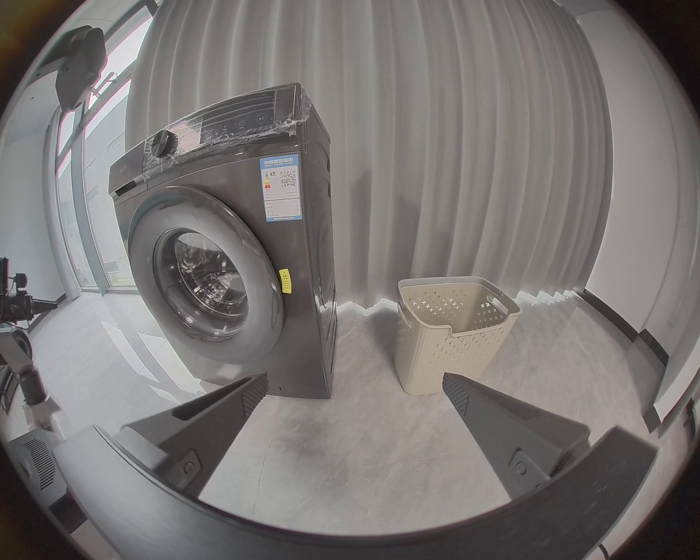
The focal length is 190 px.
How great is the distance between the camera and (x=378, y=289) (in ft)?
3.494

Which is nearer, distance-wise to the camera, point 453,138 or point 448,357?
point 448,357

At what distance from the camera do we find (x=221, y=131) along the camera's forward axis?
228 mm

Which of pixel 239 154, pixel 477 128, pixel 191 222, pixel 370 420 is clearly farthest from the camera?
pixel 477 128

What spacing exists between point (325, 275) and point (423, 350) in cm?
32.8

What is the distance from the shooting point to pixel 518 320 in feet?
2.946

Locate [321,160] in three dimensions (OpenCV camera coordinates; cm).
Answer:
(-7.1, -28.8, 41.2)

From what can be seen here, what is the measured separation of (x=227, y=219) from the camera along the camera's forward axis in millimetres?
310

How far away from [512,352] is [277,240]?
1.069 meters

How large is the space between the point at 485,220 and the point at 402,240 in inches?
17.89

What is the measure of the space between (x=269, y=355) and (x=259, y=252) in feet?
0.979

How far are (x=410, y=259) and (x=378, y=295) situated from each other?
0.281m

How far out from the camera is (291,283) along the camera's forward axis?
0.369 metres

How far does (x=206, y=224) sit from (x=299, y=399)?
24.10 inches

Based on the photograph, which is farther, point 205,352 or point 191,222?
point 205,352

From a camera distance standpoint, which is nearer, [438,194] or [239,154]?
[239,154]

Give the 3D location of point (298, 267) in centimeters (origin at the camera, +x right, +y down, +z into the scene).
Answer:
(-10.1, -2.2, 35.4)

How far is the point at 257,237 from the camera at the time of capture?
328 millimetres

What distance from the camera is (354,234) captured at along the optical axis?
0.914 m

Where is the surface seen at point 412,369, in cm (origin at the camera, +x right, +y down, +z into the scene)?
(18.6, 27.5, 52.8)

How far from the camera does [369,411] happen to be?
55.2cm

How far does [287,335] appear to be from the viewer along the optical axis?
0.436 m

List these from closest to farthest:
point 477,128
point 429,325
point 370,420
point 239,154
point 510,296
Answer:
point 239,154 < point 429,325 < point 370,420 < point 477,128 < point 510,296
